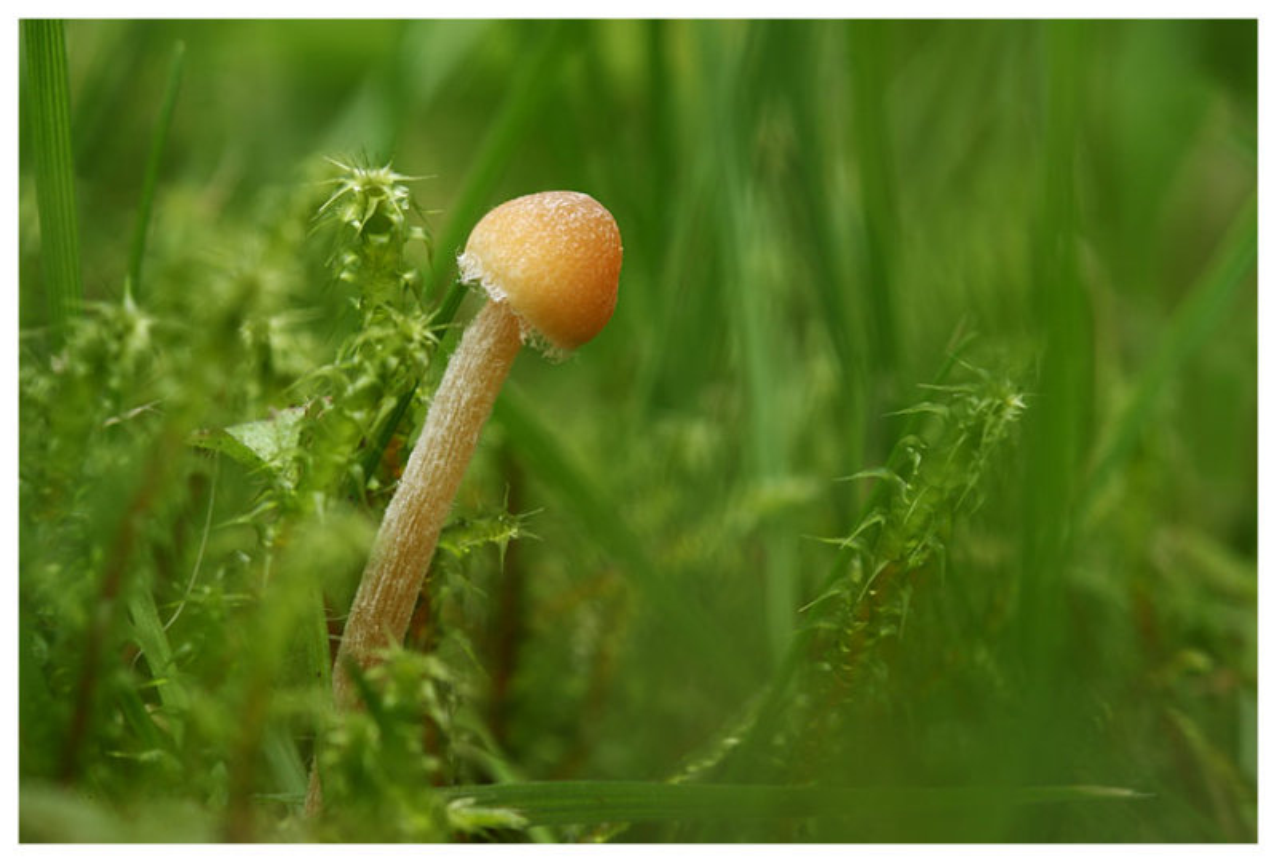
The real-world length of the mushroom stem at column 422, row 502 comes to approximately 2.9 cm.
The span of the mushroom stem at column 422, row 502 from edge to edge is 0.3 cm.
